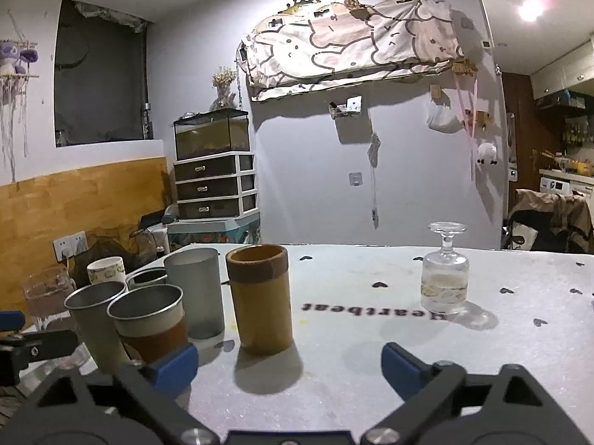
Which way, left or right in the image, would the tan tumbler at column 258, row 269 be shoved if the cup were pushed straight into it? Right.
If the cup were turned to face away from the tan tumbler, which way would it face in the image, left or right? Left.
